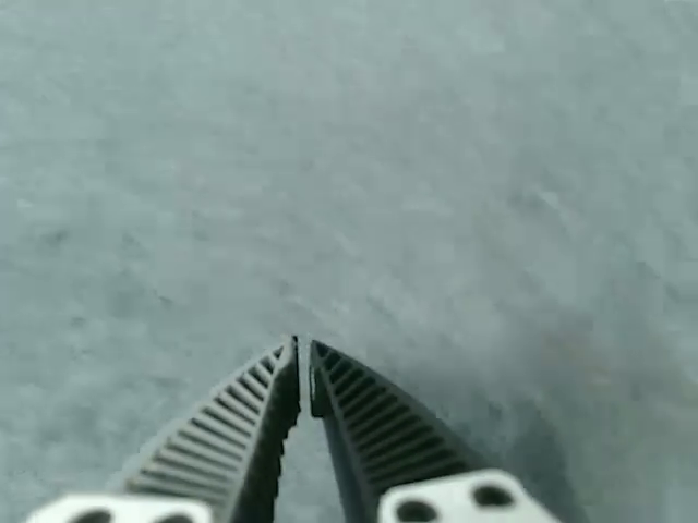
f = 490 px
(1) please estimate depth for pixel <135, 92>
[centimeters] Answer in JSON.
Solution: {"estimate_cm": 20.8}
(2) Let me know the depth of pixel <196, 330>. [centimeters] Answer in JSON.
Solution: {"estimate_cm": 17.6}
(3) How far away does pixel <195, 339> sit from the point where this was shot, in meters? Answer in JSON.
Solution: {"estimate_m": 0.175}
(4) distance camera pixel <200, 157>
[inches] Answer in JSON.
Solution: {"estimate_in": 7.8}
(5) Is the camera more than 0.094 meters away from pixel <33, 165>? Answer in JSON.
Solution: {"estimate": true}
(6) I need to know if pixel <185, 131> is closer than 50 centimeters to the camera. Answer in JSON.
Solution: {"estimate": true}
